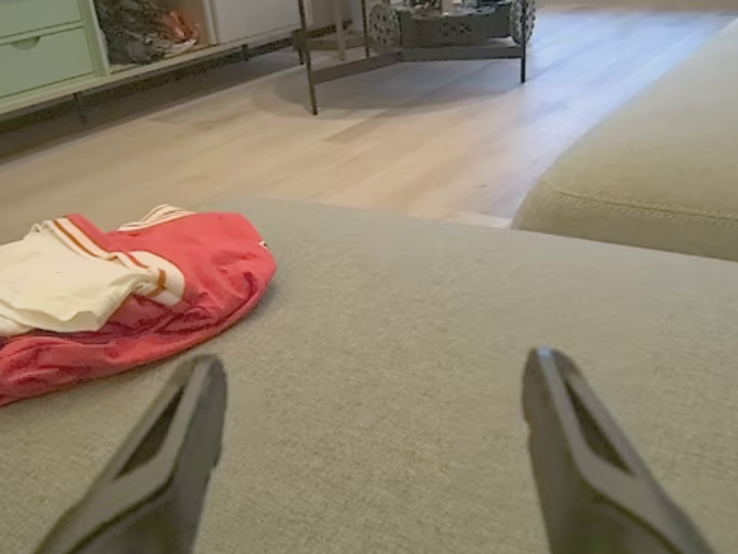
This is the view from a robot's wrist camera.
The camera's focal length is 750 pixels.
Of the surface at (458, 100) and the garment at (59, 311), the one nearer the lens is the garment at (59, 311).
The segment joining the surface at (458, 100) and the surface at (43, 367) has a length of 214.7 cm.
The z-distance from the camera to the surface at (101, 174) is 202.9 cm.
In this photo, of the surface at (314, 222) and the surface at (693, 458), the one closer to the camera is the surface at (693, 458).
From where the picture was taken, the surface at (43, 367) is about 36.5 cm away.
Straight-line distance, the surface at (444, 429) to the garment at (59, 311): 20.9 cm.
